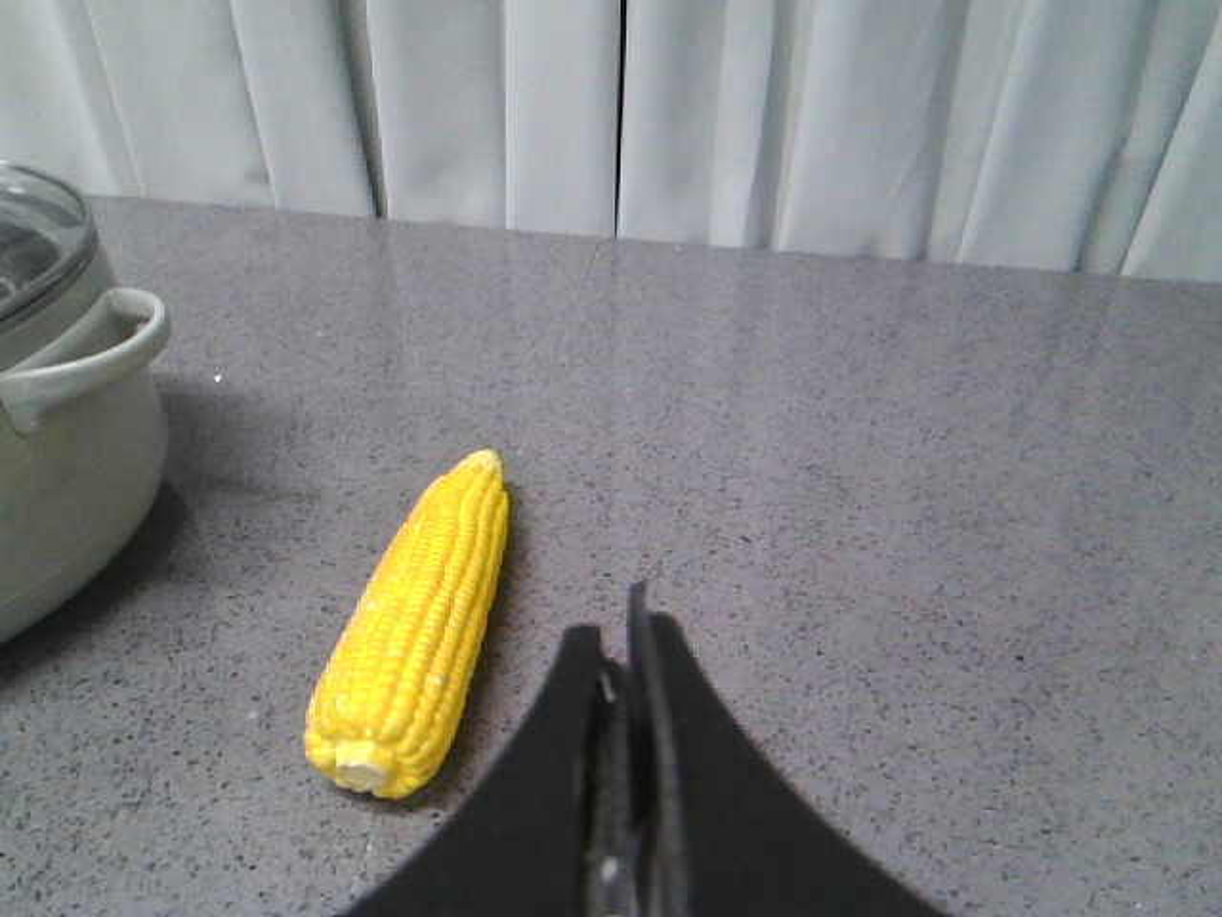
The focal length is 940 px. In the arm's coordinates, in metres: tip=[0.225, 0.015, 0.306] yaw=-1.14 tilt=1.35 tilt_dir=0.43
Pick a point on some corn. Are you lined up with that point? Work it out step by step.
Corn: pixel (421, 621)
Where the gripper would land if it went straight down: below the picture
Error right in the picture ~ -0.072 m
Error up in the picture ~ 0.169 m
Picture right, in the arm's axes = (cos(yaw), sin(yaw)) = (cos(-1.14), sin(-1.14)) = (0.418, -0.909)
Picture up, in the arm's axes = (-sin(yaw), cos(yaw)) = (0.909, 0.418)
Move = error right * picture right + error up * picture up = -0.072 * (0.418, -0.909) + 0.169 * (0.909, 0.418) = (0.124, 0.136) m
Target = tip + move = (0.225, 0.015) + (0.124, 0.136) = (0.349, 0.151) m
Distance to move = sqrt(0.124**2 + 0.136**2) = 0.184 m
Lined up (within 0.02 m)? 0.184 >= 0.02, so no
